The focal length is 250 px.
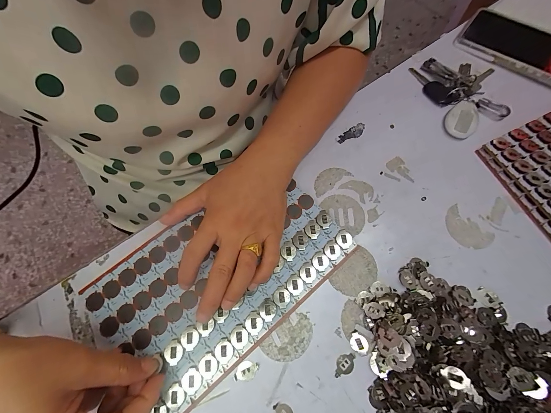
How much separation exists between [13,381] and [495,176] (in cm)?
48.1

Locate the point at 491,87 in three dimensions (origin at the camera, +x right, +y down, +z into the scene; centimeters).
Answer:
(30.9, -17.1, 35.4)

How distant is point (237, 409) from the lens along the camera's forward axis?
221 millimetres

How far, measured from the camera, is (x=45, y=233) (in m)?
1.036

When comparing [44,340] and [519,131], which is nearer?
[44,340]

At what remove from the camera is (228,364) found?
9.04 inches

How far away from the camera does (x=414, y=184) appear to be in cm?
29.9

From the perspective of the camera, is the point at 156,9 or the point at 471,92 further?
the point at 471,92

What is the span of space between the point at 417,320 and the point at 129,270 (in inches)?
11.55

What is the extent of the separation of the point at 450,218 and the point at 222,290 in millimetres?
266

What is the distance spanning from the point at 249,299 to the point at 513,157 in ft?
1.154

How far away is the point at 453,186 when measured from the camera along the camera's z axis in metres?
0.295

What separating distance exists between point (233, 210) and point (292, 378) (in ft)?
0.547

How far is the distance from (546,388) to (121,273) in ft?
1.310

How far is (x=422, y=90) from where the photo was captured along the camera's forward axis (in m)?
0.357

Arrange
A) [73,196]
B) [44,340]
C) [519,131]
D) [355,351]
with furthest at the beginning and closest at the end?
[73,196] → [519,131] → [355,351] → [44,340]

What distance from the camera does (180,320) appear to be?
24.4 centimetres

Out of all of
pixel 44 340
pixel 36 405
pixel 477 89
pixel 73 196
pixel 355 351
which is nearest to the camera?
pixel 36 405

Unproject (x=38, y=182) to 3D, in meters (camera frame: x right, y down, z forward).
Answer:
(-1.079, -0.109, 1.121)

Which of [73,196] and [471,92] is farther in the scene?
[73,196]

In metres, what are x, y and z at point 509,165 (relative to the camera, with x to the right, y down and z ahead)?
(0.283, -0.050, 0.298)

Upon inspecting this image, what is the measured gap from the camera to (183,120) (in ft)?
0.750

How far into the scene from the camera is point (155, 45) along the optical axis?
0.606ft
